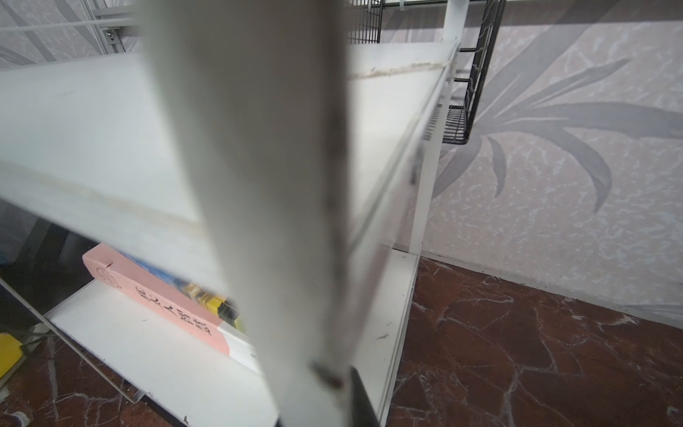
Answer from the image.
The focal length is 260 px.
**distance camera the point at column 582, row 399
Roughly is fine.**
Around 33 centimeters.

**From where this photo was taken, how far away is the point at column 348, row 411? Roughly is fine.**
About 6 centimeters.

**What's the z-distance of the point at column 49, row 172 from the camera? Roughly is fine.**
The camera is 7 centimeters from the point at column 49, row 172.

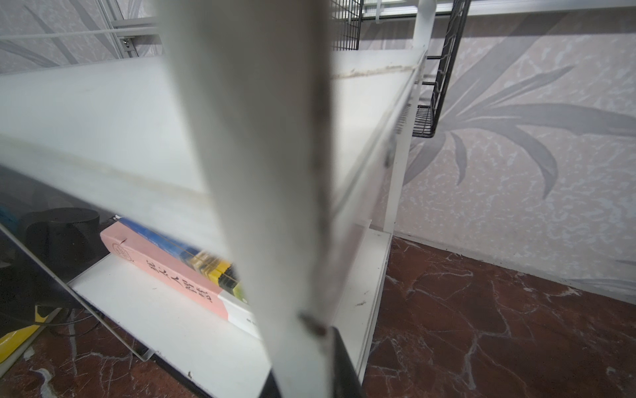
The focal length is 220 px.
**distance camera the point at column 411, row 260
Roughly is fine.**
Around 44 centimeters.

**From where this photo was taken, how far away is the point at column 159, row 350? Roughly is fine.**
About 18 centimeters.

**What's the z-distance of the point at column 518, row 299 from the camera? Roughly is fine.**
The camera is 38 centimeters from the point at column 518, row 299.

